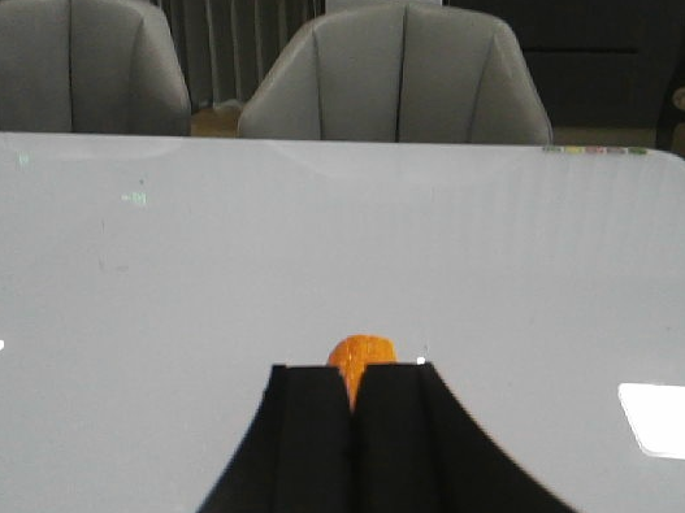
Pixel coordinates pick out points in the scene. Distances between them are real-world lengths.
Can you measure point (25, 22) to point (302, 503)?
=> 131.7 cm.
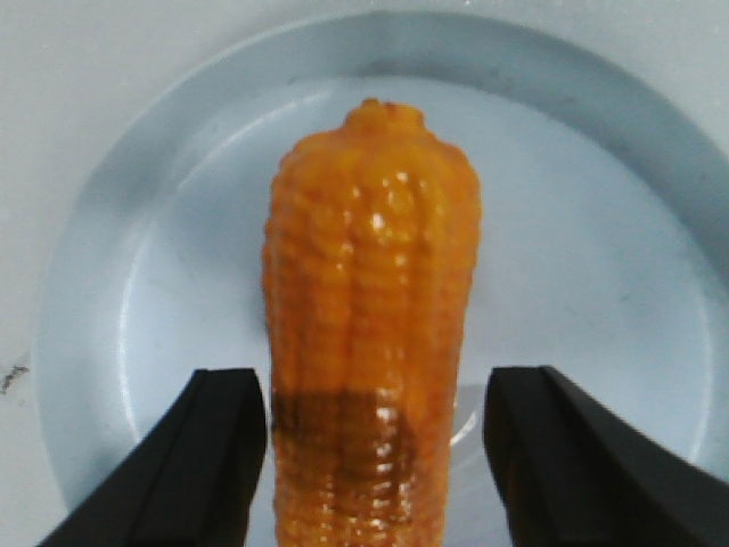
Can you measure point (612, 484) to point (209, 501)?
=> 5.6 cm.
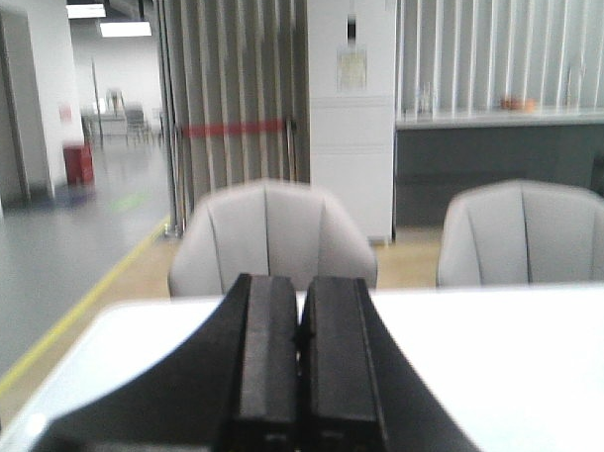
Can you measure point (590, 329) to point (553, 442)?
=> 32.4 cm.
